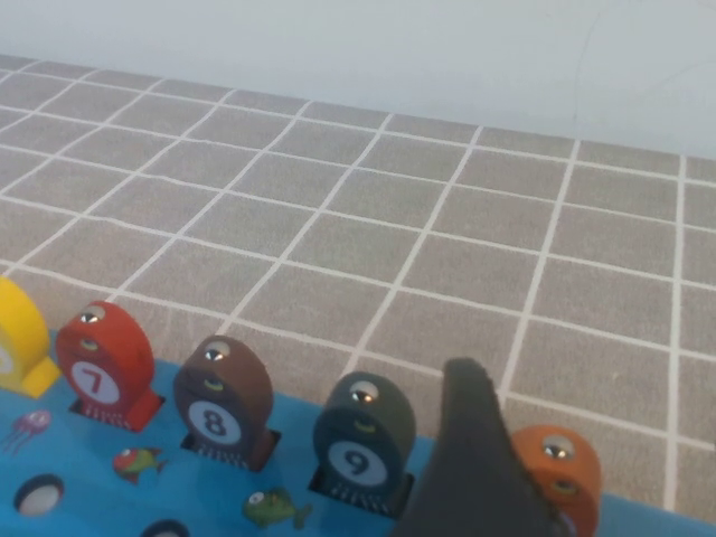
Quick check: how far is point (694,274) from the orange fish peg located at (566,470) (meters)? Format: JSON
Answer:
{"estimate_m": 0.148}
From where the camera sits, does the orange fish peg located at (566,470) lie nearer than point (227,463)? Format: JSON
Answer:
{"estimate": true}
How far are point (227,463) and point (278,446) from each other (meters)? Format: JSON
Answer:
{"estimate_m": 0.014}
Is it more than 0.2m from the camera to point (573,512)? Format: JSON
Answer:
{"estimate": false}
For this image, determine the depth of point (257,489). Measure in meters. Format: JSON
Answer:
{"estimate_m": 0.180}
